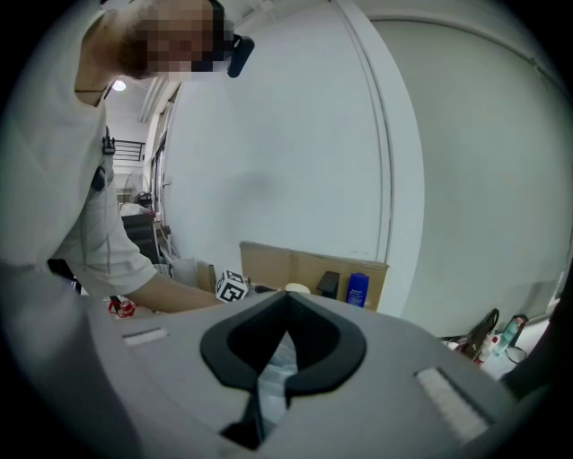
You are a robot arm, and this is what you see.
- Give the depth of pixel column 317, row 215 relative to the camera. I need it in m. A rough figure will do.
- 0.48 m
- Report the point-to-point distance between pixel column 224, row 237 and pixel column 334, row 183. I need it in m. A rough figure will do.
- 0.66 m
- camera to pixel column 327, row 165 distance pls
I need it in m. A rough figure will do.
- 0.44 m
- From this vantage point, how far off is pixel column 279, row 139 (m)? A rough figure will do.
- 0.51 m
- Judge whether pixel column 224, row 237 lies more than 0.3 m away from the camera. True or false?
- true
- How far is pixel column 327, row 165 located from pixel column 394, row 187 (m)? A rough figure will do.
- 0.23 m
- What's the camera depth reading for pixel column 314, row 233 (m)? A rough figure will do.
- 0.49 m
